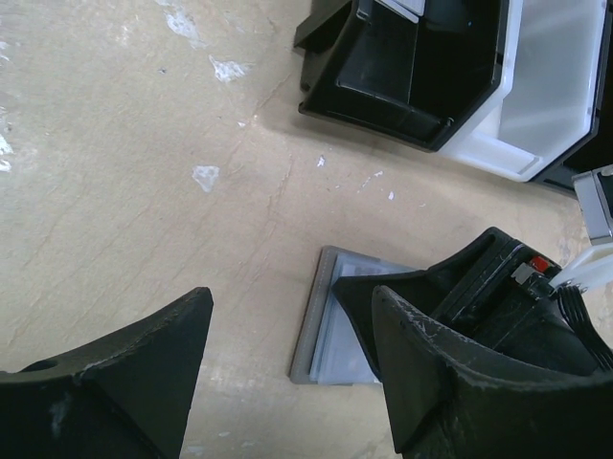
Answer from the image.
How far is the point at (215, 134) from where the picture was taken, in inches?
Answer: 9.3 inches
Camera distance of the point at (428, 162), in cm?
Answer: 32.7 centimetres
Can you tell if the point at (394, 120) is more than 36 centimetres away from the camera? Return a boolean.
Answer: False
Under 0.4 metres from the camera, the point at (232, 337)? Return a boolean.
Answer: True
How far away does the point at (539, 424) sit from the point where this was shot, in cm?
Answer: 4.9 centimetres
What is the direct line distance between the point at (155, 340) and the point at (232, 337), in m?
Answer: 0.165 metres
